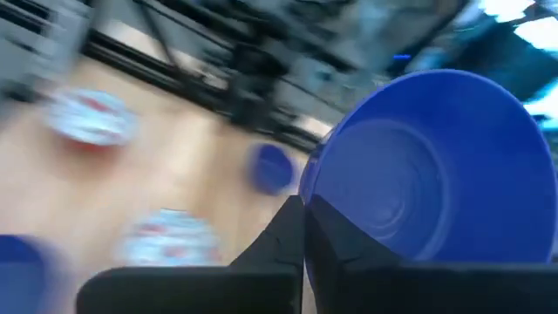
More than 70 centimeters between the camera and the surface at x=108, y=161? No.
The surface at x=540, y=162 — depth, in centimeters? 13.1 centimeters, roughly.
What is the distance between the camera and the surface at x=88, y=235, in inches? It's roughly 14.9 inches from the lens.
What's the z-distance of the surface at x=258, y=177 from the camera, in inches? Looks like 22.0 inches.
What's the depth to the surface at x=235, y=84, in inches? 15.7 inches, roughly.
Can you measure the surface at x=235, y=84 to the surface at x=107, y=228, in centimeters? That's roughly 27.0 centimeters.
